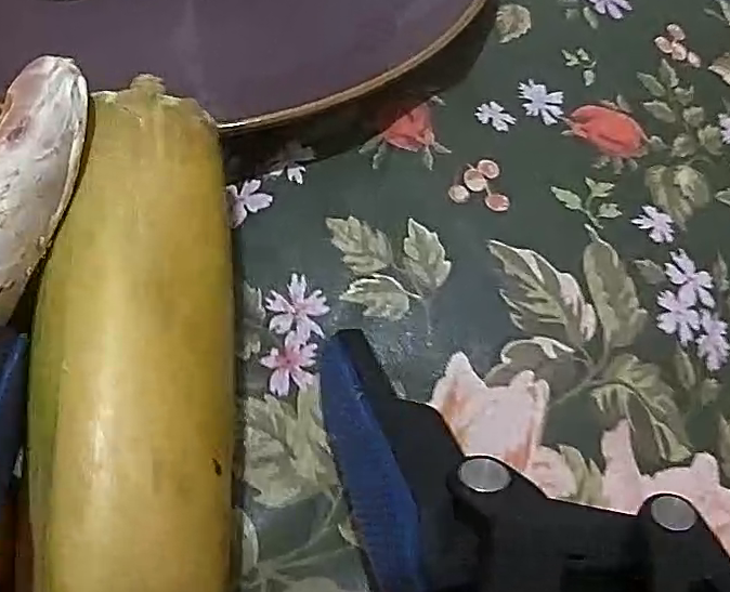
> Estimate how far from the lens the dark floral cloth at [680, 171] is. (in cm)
approximately 17.7 centimetres
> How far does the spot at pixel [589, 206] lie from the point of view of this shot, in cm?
approximately 15.9 centimetres
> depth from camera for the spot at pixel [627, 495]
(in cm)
approximately 12.6 centimetres
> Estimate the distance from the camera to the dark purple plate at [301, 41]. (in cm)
approximately 18.4 centimetres
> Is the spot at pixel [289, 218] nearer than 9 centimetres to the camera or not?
no
